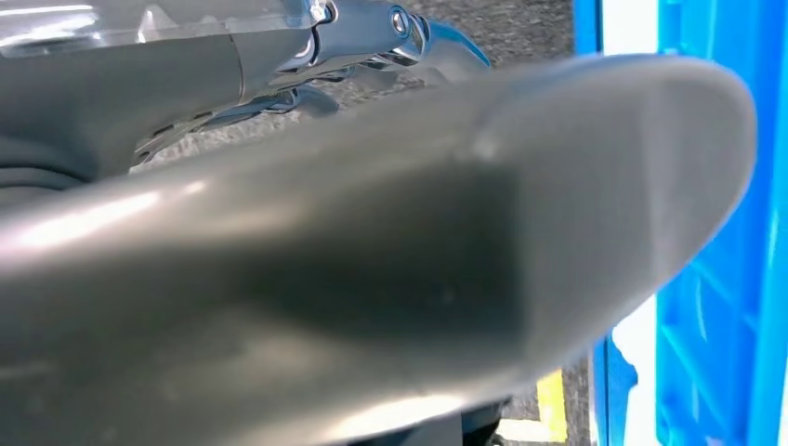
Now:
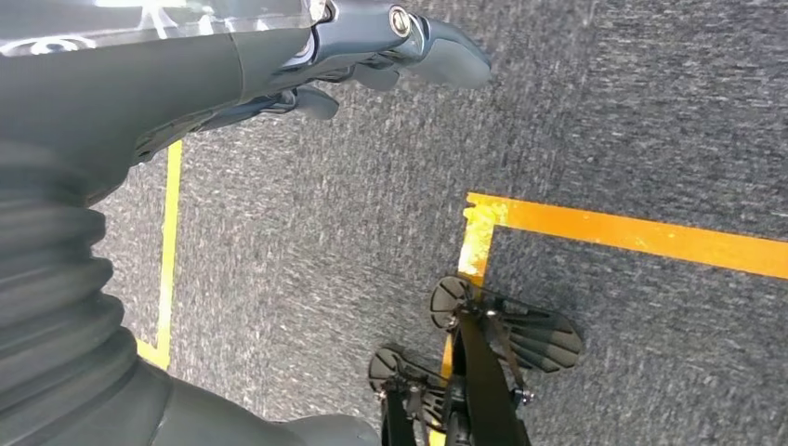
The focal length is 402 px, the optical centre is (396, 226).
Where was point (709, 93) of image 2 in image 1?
out of view
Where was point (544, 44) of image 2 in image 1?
out of view
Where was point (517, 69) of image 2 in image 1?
out of view
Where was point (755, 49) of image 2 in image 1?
out of view
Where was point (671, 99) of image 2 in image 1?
out of view
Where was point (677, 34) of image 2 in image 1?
out of view
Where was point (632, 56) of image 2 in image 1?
out of view
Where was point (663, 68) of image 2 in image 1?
out of view
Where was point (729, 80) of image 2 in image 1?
out of view
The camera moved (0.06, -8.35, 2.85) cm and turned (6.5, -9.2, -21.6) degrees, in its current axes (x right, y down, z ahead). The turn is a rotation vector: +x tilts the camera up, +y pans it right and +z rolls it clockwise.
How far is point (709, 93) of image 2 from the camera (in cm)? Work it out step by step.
In image 1: out of view, so can't triangulate
Depth by eye ≈ 48.5 cm
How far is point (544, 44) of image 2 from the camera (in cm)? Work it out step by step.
In image 1: out of view, so can't triangulate
Depth by eye ≈ 55.3 cm
